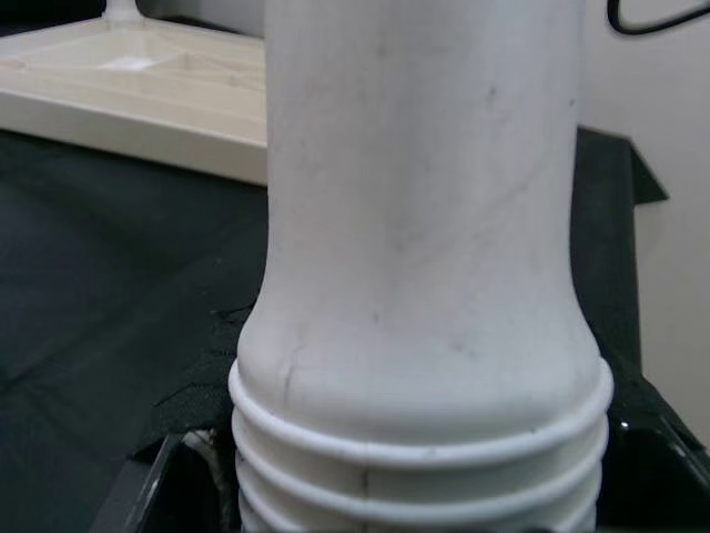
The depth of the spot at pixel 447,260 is 2 inches.
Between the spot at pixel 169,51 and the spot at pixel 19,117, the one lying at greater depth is the spot at pixel 169,51.
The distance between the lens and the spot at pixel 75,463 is 7 inches.
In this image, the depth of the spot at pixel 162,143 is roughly 14 inches.
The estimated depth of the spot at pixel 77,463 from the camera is 7 inches.
